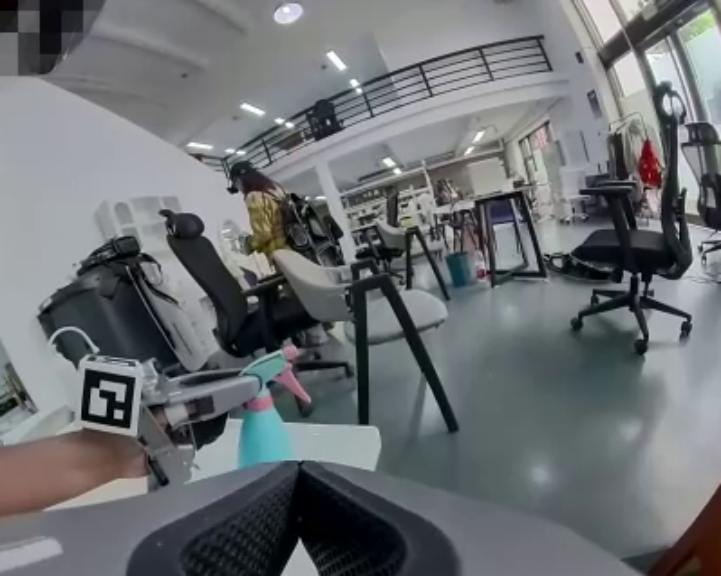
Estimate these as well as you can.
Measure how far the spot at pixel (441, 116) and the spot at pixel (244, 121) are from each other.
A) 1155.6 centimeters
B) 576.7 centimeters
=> B
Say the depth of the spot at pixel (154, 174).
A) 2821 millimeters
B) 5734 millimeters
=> A
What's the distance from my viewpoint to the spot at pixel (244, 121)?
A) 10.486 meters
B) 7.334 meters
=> B
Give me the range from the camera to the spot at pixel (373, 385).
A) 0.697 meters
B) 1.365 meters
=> B
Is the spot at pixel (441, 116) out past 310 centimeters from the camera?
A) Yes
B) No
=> A
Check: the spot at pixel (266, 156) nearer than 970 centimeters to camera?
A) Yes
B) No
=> A
